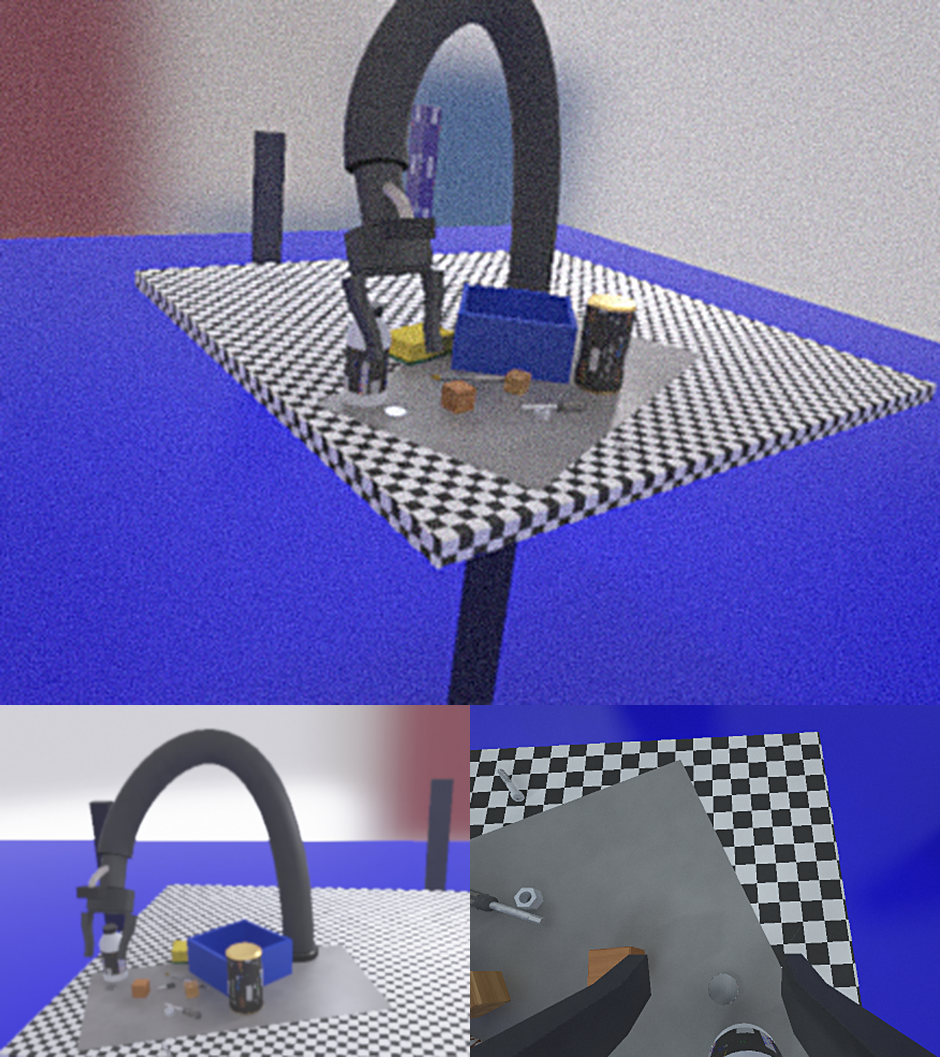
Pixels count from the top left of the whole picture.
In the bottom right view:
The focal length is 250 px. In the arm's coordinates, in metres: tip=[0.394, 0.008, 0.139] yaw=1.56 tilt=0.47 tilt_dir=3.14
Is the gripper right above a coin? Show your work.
Coin: pixel (723, 988)
Going straight down, the gripper lands at: (722, 975)
Gap right in the picture ≈ 0.001 m
Gap up in the picture ≈ -0.010 m
Picture right, in the arm's axes = (cos(yaw), sin(yaw)) = (cos(1.56), sin(1.56)) = (0.011, 1.000)
Picture up, in the arm's axes = (-sin(yaw), cos(yaw)) = (-1.000, 0.011)
Move = gap right * picture right + gap up * picture up = 0.001 * (0.011, 1.000) + (-0.010) * (-1.000, 0.011) = (0.010, 0.001) m
New position = tip + move = (0.394, 0.008) + (0.010, 0.001) = (0.404, 0.009) m
Distance to move = sqrt(0.010^2 + 0.001^2) = 0.010 m
Lined up (within 0.02 m)? 0.010 < 0.02, so yes
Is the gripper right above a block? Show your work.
Block: pixel (473, 995)
Going straight down, the gripper lands at: (722, 975)
Gap right in the picture ≈ -0.169 m
Gap up in the picture ≈ -0.014 m
Picture right, in the arm's axes = (cos(yaw), sin(yaw)) = (cos(1.56), sin(1.56)) = (0.011, 1.000)
Picture up, in the arm's axes = (-sin(yaw), cos(yaw)) = (-1.000, 0.011)
Move = gap right * picture right + gap up * picture up = -0.169 * (0.011, 1.000) + (-0.014) * (-1.000, 0.011) = (0.012, -0.169) m
New position = tip + move = (0.394, 0.008) + (0.012, -0.169) = (0.406, -0.161) m
Distance to move = sqrt(0.012^2 + (-0.169)^2) = 0.169 m
Lined up (within 0.02 m)? 0.169 >= 0.02, so no
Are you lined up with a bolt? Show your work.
Bolt: pixel (510, 785)
Going straight down, the gripper lands at: (722, 975)
Gap right in the picture ≈ -0.197 m
Gap up in the picture ≈ 0.170 m
Picture right, in the arm's axes = (cos(yaw), sin(yaw)) = (cos(1.56), sin(1.56)) = (0.011, 1.000)
Picture up, in the arm's axes = (-sin(yaw), cos(yaw)) = (-1.000, 0.011)
Move = gap right * picture right + gap up * picture up = -0.197 * (0.011, 1.000) + 0.170 * (-1.000, 0.011) = (-0.172, -0.195) m
New position = tip + move = (0.394, 0.008) + (-0.172, -0.195) = (0.222, -0.187) m
Distance to move = sqrt((-0.172)^2 + (-0.195)^2) = 0.260 m
Lined up (within 0.02 m)? 0.260 >= 0.02, so no
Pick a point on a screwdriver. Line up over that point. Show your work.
Screwdriver: pixel (485, 903)
Going straight down, the gripper lands at: (722, 975)
Gap right in the picture ≈ -0.189 m
Gap up in the picture ≈ 0.056 m
Picture right, in the arm's axes = (cos(yaw), sin(yaw)) = (cos(1.56), sin(1.56)) = (0.011, 1.000)
Picture up, in the arm's axes = (-sin(yaw), cos(yaw)) = (-1.000, 0.011)
Move = gap right * picture right + gap up * picture up = -0.189 * (0.011, 1.000) + 0.056 * (-1.000, 0.011) = (-0.058, -0.188) m
New position = tip + move = (0.394, 0.008) + (-0.058, -0.188) = (0.336, -0.180) m
Distance to move = sqrt((-0.058)^2 + (-0.188)^2) = 0.197 m
Already lined up (within 0.02 m)? 0.197 >= 0.02, so no
